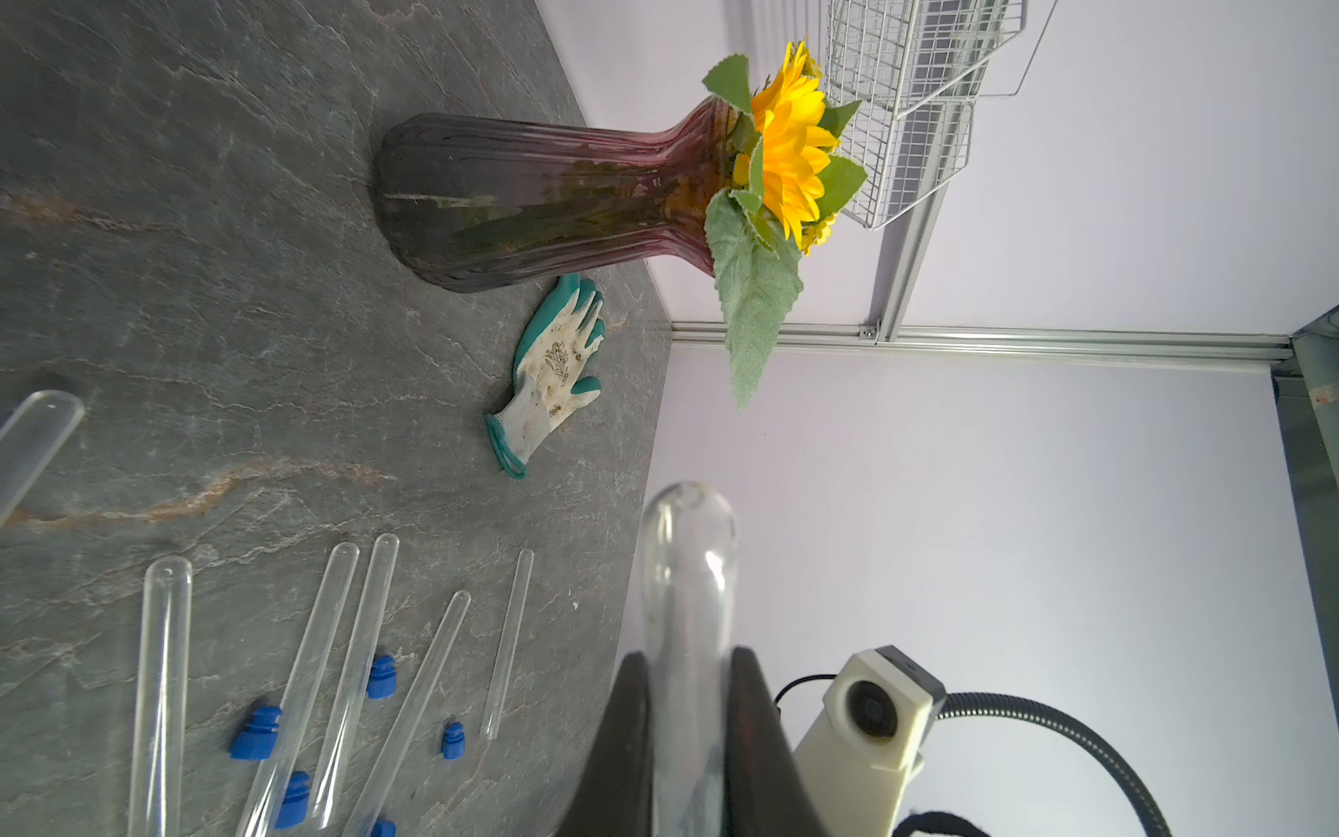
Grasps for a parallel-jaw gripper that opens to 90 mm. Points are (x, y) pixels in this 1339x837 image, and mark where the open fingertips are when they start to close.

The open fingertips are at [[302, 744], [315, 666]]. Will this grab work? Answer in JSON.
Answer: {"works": false, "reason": "misses"}

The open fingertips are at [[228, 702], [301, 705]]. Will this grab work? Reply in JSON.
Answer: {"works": false, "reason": "slips"}

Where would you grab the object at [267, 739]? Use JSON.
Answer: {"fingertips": [[216, 735], [285, 730]]}

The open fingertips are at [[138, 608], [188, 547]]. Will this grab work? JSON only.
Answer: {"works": false, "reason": "slips"}

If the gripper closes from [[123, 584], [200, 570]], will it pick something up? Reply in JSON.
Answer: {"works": true}

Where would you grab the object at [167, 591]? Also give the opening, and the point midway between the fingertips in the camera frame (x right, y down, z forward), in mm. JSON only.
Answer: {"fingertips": [[108, 623], [211, 586]], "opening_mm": 32, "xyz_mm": [-213, 74, 195]}

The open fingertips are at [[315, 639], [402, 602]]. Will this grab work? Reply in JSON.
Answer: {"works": false, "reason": "blocked"}

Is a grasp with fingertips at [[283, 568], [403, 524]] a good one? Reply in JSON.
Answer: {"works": false, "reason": "slips"}

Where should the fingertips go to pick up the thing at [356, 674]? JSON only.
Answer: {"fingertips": [[303, 721], [413, 636]]}

